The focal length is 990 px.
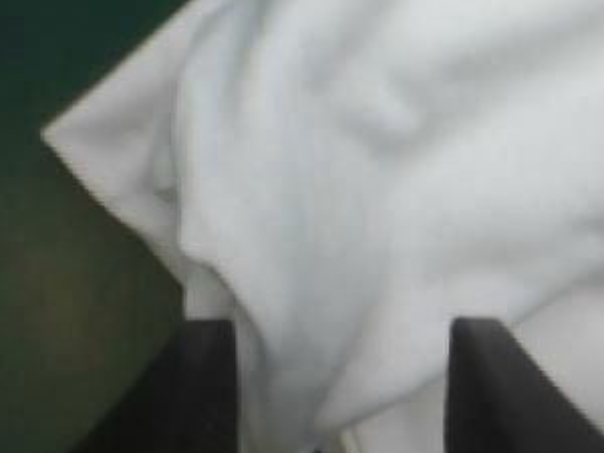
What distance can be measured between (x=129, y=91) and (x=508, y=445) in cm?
13.6

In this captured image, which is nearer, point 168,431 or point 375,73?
point 168,431

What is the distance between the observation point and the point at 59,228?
0.223 m

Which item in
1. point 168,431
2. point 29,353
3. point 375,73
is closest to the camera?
point 168,431

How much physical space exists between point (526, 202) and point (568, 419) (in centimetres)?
8.6

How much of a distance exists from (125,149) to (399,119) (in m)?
0.064

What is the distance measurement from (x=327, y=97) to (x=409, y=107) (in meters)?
0.015

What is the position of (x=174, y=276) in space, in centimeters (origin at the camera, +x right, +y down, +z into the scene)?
(-2.8, 1.1, 22.1)

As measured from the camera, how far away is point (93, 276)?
0.224 m

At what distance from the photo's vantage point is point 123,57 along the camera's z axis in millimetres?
212

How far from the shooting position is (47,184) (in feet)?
0.726

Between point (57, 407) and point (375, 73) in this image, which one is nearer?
point (375, 73)

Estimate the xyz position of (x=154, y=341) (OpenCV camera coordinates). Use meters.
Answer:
(-0.033, 0.025, 0.225)

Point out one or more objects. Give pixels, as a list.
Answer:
- white T-shirt (550, 79)

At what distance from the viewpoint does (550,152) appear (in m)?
0.175

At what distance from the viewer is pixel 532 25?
0.177 m

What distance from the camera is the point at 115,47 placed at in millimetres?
213

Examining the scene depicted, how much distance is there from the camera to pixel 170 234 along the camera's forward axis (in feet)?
0.689
